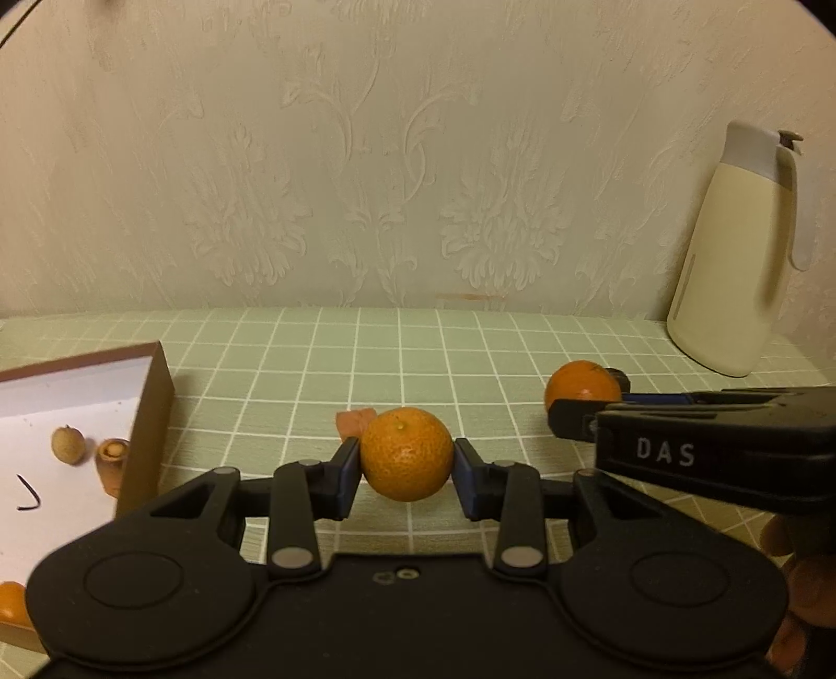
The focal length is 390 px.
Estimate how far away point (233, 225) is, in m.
0.354
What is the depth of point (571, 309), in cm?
43.2
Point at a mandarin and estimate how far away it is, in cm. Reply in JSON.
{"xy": [405, 446], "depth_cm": 13.8}
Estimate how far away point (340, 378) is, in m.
0.293
